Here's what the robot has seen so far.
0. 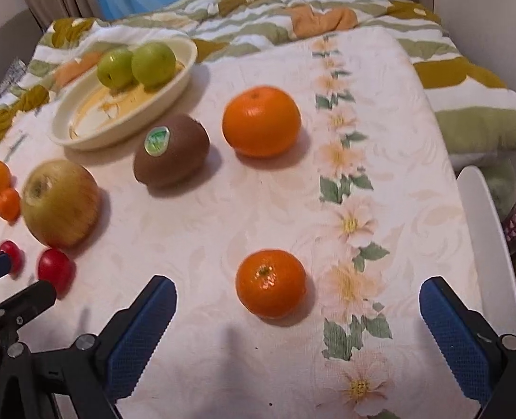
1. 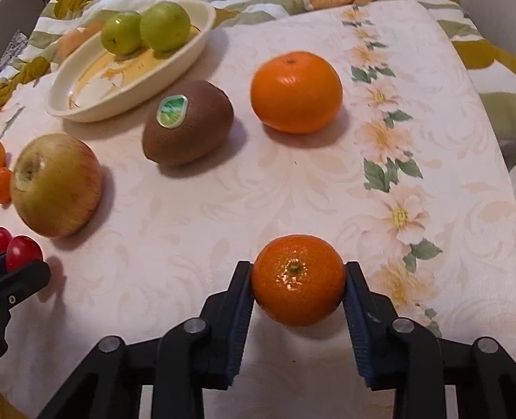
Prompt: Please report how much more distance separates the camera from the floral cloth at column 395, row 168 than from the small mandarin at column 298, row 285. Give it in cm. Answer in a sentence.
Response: The gap is 5.8 cm.

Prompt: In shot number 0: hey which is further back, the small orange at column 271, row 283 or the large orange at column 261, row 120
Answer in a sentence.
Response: The large orange is farther.

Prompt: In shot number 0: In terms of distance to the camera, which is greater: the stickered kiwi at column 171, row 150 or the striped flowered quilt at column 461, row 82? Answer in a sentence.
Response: The striped flowered quilt, it's more distant.

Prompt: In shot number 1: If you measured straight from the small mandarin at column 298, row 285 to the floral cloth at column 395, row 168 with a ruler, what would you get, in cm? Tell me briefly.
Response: 10.4 cm

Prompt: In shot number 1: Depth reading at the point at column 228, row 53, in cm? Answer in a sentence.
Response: The depth is 24.8 cm.

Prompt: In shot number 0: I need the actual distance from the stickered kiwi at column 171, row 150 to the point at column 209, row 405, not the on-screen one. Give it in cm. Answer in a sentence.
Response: I'd say 16.3 cm.

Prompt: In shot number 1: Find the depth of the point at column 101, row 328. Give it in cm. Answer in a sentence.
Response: That's 14.6 cm.

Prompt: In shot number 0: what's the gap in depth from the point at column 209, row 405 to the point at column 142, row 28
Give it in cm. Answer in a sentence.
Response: The point at column 142, row 28 sits 68.9 cm further back.

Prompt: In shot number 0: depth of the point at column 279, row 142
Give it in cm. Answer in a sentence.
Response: It's about 19.7 cm away.

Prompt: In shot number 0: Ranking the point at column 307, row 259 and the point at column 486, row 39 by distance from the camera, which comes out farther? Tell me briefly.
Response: Looks like the point at column 486, row 39.

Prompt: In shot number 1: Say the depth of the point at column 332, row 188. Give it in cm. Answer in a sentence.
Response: It's 16.2 cm away.

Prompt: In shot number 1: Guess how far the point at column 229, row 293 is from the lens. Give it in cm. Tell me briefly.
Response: 9.3 cm, roughly.

